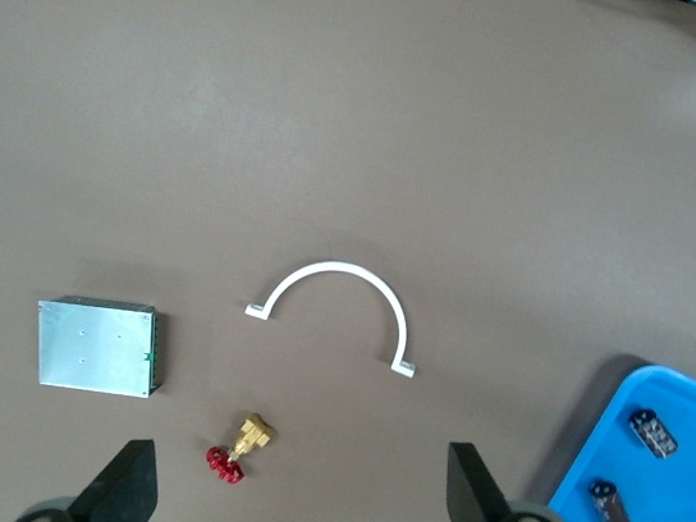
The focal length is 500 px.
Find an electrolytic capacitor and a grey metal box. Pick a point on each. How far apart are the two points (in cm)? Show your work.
Electrolytic capacitor: at (645, 422), depth: about 52.2 cm
Grey metal box: at (96, 343), depth: about 55.2 cm
Gap in the image plane: about 60.2 cm
Depth gap = 55.2 - 52.2 = 3.0 cm
Total distance = sqrt(gap in the image plane^2 + depth gap^2) = sqrt(60.2^2 + 3.0^2) = 60.3 cm
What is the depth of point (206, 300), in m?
0.573
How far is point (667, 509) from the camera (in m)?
0.571
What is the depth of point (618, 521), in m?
0.546
